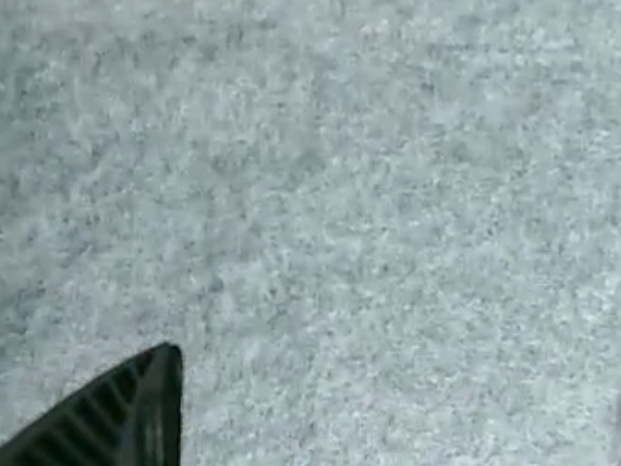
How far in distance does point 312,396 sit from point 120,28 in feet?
0.447

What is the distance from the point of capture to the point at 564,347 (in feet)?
0.968

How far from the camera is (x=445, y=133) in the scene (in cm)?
29.0

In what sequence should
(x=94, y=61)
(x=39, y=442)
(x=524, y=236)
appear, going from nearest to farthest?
(x=39, y=442), (x=94, y=61), (x=524, y=236)

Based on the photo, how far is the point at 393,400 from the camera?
28.0 centimetres

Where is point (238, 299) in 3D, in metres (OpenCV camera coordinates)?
(-0.024, 0.022, 0.271)

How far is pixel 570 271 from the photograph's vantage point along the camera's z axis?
29.7 centimetres

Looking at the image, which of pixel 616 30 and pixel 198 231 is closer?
pixel 198 231

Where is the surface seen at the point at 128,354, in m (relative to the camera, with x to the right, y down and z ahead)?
(-0.059, 0.039, 0.266)

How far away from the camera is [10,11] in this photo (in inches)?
10.22

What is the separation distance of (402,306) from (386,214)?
3.1cm

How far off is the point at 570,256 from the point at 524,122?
4.9cm

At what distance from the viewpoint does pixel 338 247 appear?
0.279 metres

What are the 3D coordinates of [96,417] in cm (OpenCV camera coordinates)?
(-2.8, 2.4, 10.7)

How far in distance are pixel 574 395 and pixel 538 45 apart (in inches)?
4.82

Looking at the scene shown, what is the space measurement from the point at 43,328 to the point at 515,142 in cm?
17.1

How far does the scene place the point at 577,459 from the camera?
29.4 cm

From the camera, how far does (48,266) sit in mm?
258

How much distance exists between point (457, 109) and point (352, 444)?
0.391 ft

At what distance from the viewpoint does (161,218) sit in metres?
0.267

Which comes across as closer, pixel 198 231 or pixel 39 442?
pixel 39 442

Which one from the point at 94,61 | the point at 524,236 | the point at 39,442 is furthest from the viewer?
the point at 524,236
